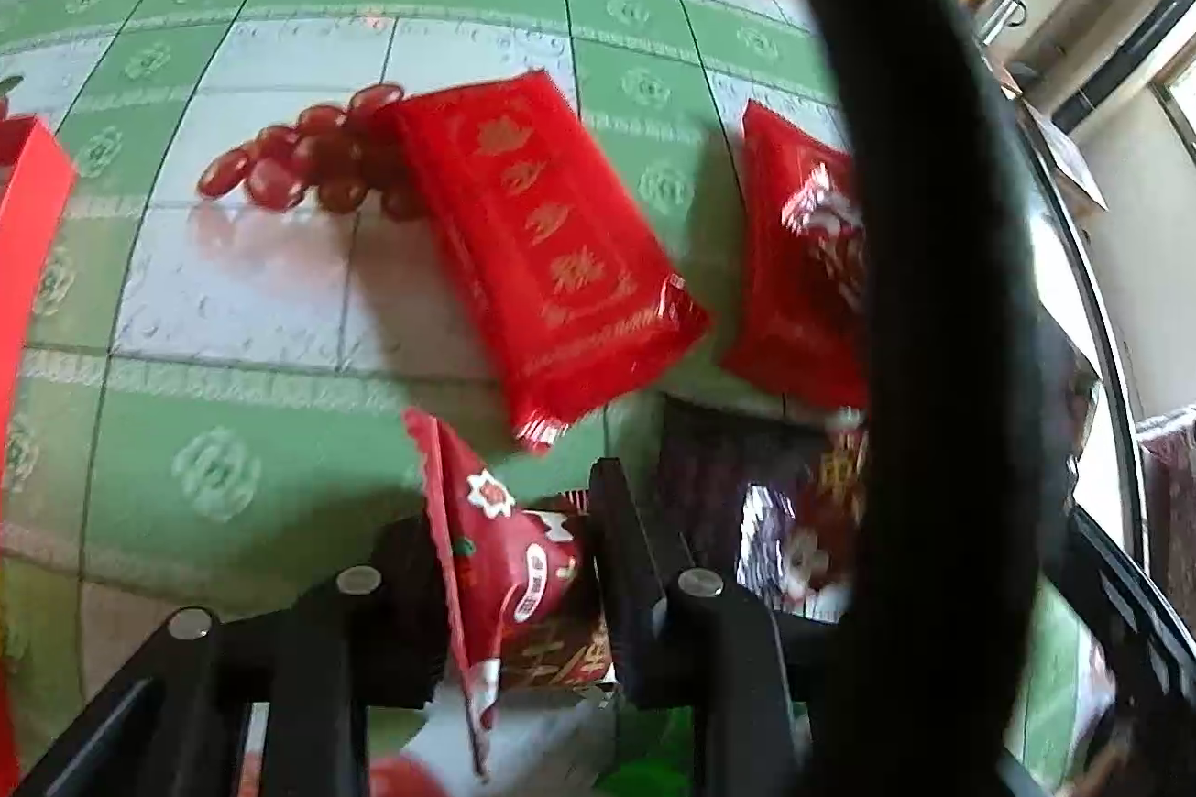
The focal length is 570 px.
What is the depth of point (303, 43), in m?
0.17
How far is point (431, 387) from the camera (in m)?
0.14
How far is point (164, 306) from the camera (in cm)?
13.0
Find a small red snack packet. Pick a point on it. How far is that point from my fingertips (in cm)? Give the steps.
Where the fingertips would meet: pixel (525, 483), depth ~ 13.1 cm
Small red snack packet: pixel (579, 304), depth ~ 13.7 cm
Forward = object depth - fingertip depth = 13.7 - 13.1 = 0.6 cm
Right of the fingertips ~ 1.3 cm
Down from the fingertips ~ -4.3 cm
Total distance = sqrt(forward**2 + right**2 + down**2) = sqrt(0.6**2 + 1.3**2 + (-4.3)**2) = 4.5 cm
